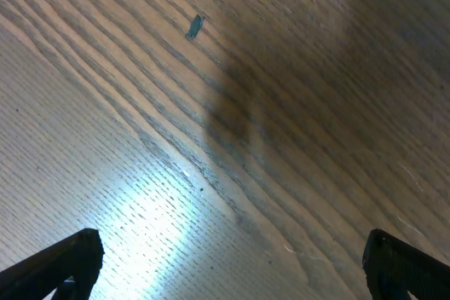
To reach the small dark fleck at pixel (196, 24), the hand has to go left.
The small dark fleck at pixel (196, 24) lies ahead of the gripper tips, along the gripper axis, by eleven centimetres.
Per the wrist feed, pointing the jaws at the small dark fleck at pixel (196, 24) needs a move up.
